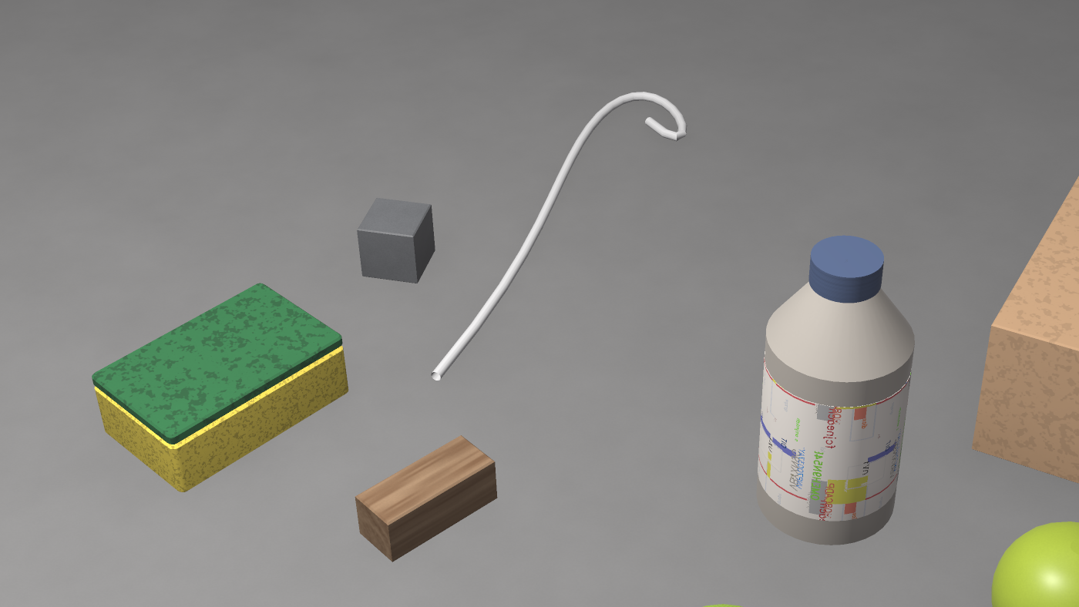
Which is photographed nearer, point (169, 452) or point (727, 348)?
point (169, 452)

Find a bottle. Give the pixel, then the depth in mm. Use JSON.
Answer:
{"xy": [834, 400], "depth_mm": 719}

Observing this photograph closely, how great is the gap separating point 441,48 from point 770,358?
1.587 feet

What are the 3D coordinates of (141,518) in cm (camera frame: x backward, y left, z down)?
(-79.8, 18.4, 10.0)

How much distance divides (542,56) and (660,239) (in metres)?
0.222

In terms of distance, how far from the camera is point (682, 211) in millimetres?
984

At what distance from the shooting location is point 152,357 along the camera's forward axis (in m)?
0.833

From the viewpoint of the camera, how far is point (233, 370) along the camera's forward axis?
82.3cm

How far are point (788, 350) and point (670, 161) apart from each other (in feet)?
1.055

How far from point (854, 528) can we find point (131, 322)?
39.8cm

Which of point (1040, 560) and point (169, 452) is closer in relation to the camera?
point (1040, 560)

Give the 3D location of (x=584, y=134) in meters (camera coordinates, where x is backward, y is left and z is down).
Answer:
(-1.044, -0.027, -0.102)

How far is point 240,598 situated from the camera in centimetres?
75.6

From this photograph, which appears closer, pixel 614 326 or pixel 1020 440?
pixel 1020 440

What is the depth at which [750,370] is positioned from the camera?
0.869 metres

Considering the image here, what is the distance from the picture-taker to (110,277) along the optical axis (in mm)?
951

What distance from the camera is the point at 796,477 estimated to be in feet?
2.471

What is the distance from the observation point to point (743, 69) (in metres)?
1.111
